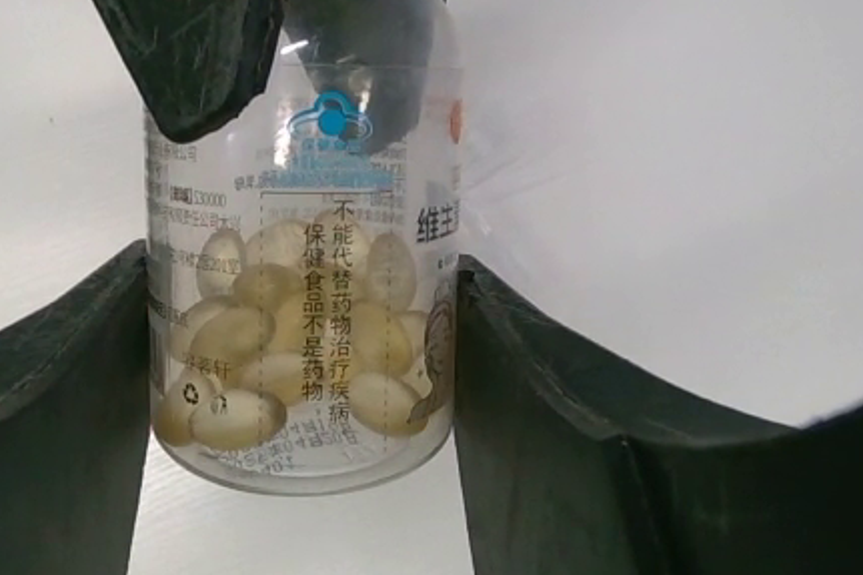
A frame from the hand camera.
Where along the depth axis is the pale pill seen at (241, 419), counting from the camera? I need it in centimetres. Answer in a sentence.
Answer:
Along the camera's viewing axis, the pale pill seen at (241, 419) is 10.8 centimetres out.
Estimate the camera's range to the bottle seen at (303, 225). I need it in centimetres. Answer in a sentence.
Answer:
From where the picture was taken, the bottle seen at (303, 225) is about 10.5 centimetres away.
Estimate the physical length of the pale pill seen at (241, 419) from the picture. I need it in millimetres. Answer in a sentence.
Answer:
At its longest, the pale pill seen at (241, 419) measures roughly 14 millimetres.
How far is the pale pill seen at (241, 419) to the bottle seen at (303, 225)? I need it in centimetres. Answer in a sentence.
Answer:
The straight-line distance between the pale pill seen at (241, 419) and the bottle seen at (303, 225) is 2.8 centimetres.
